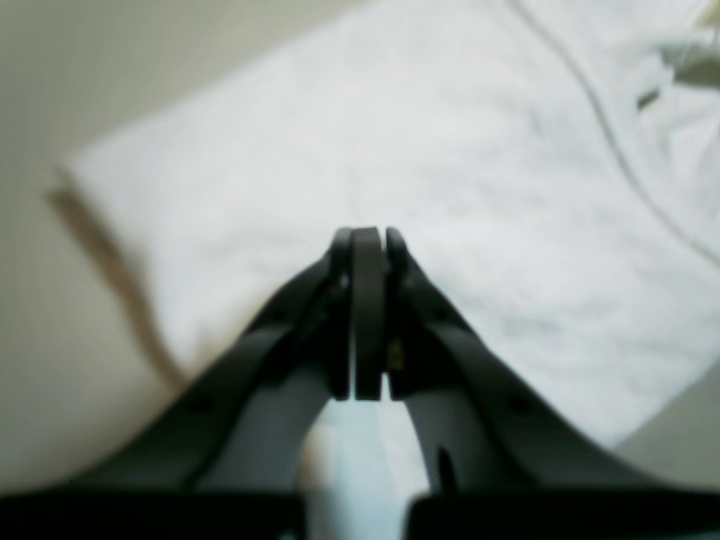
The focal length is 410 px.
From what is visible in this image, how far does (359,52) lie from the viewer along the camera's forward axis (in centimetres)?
18.3

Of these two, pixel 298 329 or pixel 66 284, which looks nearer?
pixel 298 329

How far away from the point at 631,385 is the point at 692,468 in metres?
0.047

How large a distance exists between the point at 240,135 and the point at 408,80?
0.258 ft

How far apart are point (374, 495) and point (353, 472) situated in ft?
0.040

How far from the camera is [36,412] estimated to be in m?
0.145

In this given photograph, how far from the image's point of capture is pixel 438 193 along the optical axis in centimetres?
17.9

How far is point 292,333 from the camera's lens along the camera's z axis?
8.2 centimetres

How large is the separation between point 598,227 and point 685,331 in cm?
6.2

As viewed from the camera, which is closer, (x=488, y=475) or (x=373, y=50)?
(x=488, y=475)

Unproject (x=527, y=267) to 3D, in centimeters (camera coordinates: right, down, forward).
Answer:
(7.5, -0.1, 18.0)

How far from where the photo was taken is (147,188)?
16.1 centimetres

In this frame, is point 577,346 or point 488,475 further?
point 577,346

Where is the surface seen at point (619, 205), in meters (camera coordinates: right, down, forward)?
(0.123, -0.030, 0.192)

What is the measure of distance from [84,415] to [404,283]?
0.427ft

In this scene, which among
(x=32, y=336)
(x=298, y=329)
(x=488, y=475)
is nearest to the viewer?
(x=488, y=475)

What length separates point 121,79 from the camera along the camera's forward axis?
0.165 meters

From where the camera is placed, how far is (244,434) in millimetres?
63

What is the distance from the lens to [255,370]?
0.232ft

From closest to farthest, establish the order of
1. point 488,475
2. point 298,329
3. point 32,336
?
point 488,475 < point 298,329 < point 32,336

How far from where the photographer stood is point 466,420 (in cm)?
6.7

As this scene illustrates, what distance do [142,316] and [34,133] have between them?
0.272ft

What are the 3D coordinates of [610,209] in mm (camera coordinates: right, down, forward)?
(119, -29, 192)
